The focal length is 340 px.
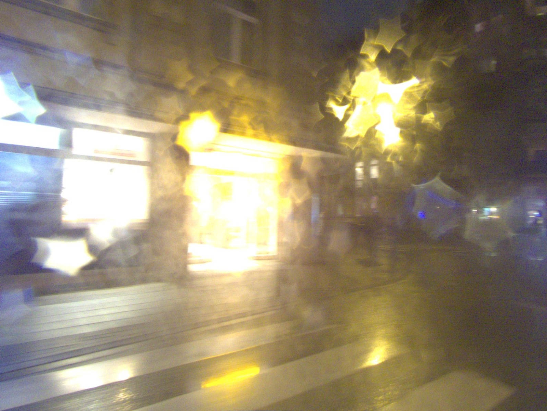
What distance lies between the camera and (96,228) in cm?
657

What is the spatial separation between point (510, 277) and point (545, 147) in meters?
21.4

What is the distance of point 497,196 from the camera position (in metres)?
25.2

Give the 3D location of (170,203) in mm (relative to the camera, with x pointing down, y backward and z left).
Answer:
(-50, -7479, 2315)

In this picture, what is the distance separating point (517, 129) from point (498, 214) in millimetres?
5936

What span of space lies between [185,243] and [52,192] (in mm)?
2776

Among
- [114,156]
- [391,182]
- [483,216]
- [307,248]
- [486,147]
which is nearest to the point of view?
[114,156]

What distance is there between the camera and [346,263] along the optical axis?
9664mm

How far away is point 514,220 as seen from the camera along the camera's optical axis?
79.5 feet

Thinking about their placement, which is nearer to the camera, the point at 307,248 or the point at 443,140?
the point at 307,248

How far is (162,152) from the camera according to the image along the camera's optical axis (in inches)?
286

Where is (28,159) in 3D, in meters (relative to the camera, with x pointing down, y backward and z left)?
(-0.79, -5.91, 4.39)

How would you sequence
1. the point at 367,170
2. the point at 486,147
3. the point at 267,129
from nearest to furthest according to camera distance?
1. the point at 267,129
2. the point at 486,147
3. the point at 367,170

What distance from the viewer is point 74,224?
6347 millimetres

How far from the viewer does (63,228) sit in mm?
6233

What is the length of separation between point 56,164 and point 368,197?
32.3 m

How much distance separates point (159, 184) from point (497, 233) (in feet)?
85.6

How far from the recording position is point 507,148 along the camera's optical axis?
25.0 metres

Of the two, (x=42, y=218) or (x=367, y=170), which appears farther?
(x=367, y=170)

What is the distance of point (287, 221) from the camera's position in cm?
950

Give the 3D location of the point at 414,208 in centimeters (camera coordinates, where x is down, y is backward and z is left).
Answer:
(18, -2552, -1049)

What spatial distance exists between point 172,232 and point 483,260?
10.1 m

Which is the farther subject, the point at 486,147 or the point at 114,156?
the point at 486,147
